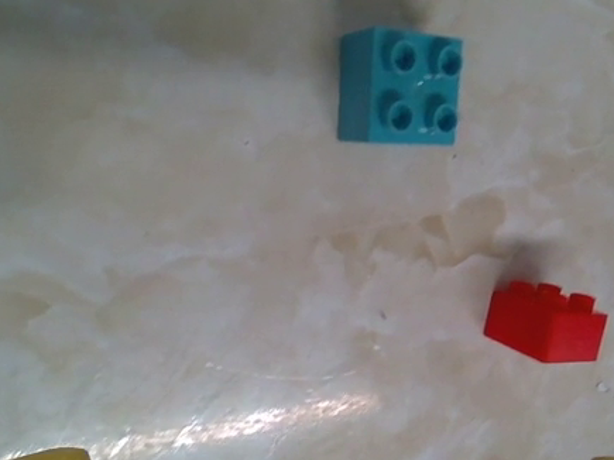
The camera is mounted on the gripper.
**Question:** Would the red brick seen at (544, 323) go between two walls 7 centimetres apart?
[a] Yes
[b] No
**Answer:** [a] Yes

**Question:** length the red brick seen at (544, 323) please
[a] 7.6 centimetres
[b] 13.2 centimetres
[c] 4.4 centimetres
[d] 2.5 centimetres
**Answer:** [c] 4.4 centimetres

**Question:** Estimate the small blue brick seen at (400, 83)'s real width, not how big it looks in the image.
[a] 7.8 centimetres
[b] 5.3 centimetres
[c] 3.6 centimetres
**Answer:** [c] 3.6 centimetres

